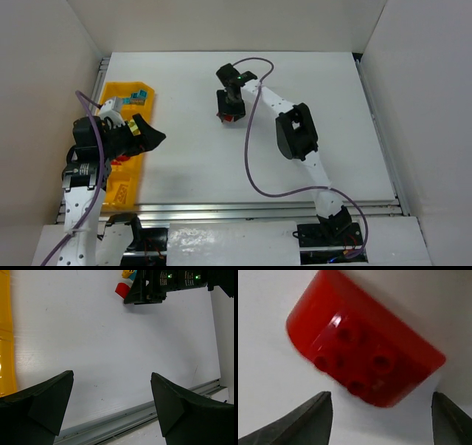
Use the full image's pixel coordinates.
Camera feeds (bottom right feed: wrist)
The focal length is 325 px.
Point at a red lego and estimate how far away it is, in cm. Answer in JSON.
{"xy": [361, 348], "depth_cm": 11.7}
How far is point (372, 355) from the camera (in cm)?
11.7
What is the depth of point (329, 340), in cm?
11.8
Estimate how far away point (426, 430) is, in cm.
16.0
